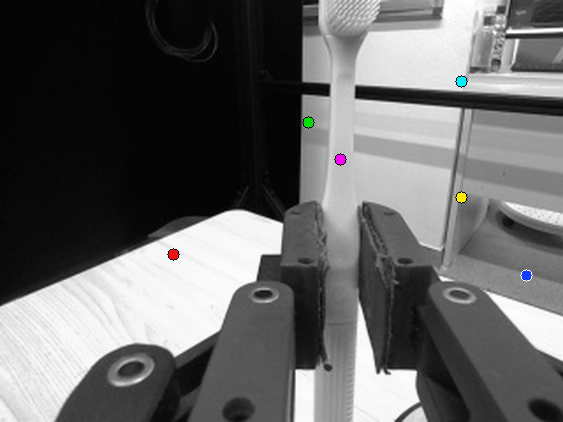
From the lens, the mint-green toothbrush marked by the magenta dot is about 9.8 cm away.
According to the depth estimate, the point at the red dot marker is 47.3 cm from the camera.
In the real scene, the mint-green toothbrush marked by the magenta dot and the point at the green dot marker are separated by 161.4 cm, point to point.
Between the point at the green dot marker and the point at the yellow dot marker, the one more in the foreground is the point at the yellow dot marker.
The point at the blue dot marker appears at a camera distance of 145.6 cm.
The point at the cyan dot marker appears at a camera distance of 123.1 cm.
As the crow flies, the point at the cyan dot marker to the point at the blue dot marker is 81.7 cm.
